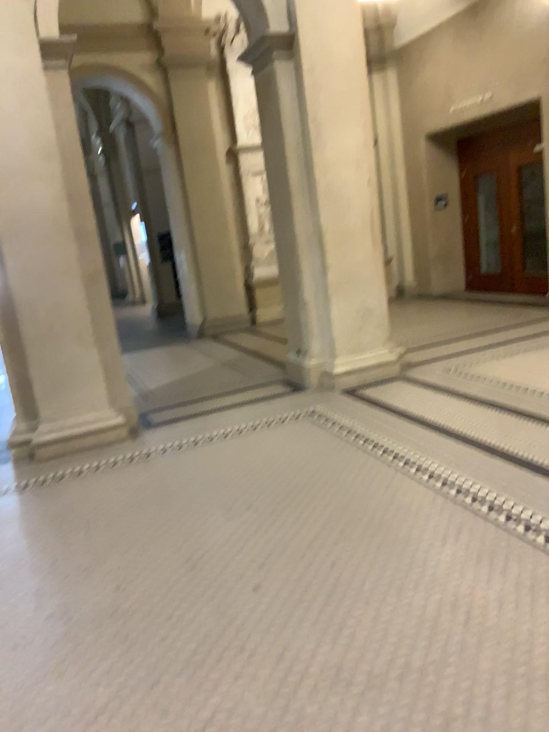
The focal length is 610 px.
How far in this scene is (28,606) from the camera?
9.18ft

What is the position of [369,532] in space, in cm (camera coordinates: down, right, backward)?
(86, 47, -303)

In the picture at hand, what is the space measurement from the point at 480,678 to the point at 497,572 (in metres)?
0.63

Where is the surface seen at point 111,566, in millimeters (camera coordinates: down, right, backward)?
(1036, -804, -3033)

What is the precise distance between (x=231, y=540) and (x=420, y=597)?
104 centimetres

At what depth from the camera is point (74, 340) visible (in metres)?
4.84

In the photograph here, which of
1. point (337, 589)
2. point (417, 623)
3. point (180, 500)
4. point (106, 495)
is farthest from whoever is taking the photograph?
point (106, 495)

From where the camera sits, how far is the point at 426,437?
4.22 m

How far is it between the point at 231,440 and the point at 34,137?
2.69 metres

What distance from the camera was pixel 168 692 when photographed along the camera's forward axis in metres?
2.12

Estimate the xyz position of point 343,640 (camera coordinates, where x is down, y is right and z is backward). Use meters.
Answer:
(1.05, 0.26, -2.26)

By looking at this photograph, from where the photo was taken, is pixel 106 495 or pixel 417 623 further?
pixel 106 495

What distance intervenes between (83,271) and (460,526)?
11.1 feet

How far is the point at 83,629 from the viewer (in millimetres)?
2553

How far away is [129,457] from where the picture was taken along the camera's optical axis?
179 inches

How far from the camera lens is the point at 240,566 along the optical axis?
9.39 feet

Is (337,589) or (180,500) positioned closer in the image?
(337,589)

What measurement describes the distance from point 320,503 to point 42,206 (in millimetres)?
3035

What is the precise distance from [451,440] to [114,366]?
2.68 metres

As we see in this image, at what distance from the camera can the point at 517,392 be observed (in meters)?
4.89

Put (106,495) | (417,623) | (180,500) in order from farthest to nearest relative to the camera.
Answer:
(106,495) > (180,500) > (417,623)

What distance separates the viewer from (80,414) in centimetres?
486
